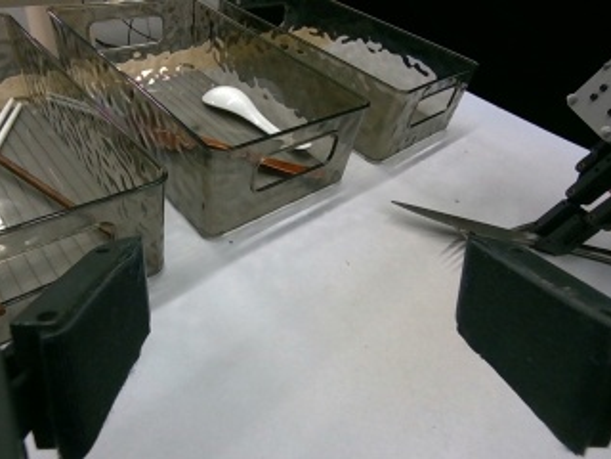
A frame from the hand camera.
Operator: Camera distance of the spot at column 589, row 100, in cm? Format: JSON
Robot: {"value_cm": 29.6}
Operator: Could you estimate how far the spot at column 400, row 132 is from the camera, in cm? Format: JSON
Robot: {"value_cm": 40.8}
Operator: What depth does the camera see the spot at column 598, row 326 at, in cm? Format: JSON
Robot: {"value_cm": 6.6}
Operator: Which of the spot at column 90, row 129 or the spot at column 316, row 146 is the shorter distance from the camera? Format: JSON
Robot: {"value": "spot at column 90, row 129"}
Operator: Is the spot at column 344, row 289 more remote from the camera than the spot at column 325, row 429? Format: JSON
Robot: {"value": true}
